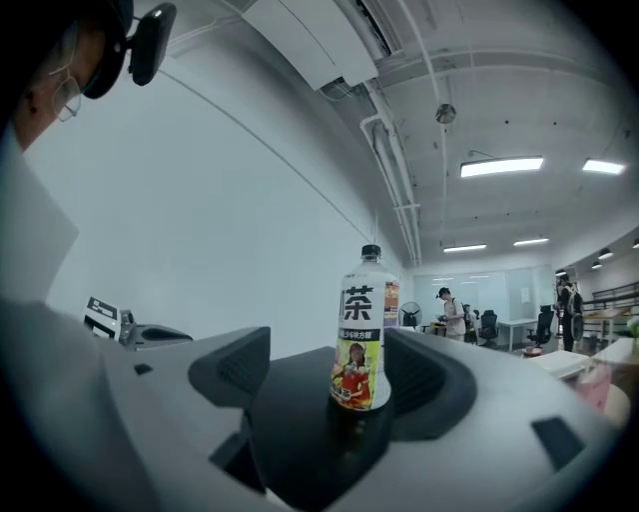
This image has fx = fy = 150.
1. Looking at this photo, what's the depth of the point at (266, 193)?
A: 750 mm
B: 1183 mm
A
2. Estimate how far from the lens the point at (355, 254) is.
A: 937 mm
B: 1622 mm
B
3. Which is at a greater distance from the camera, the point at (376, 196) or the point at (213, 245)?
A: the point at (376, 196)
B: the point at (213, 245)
A
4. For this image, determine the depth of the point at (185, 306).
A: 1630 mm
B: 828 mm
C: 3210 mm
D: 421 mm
D
